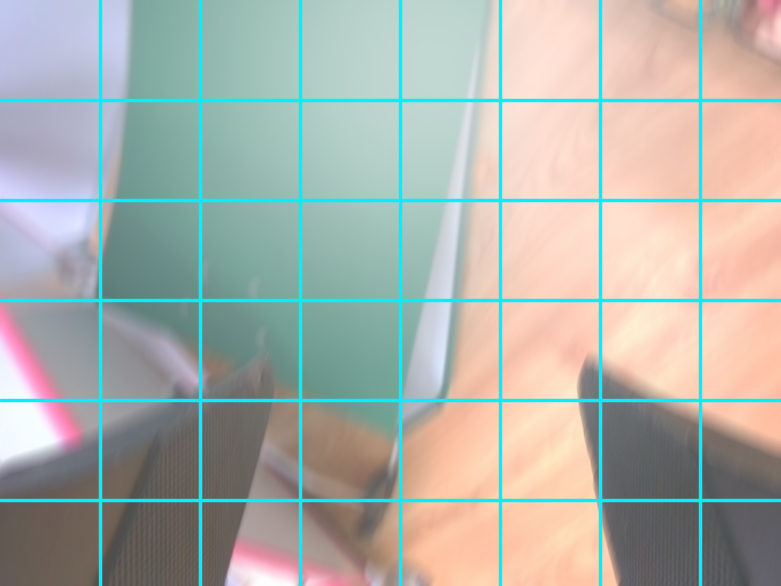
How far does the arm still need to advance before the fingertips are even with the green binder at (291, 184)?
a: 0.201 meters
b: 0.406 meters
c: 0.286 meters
a
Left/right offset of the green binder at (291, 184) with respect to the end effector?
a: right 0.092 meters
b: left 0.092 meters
b
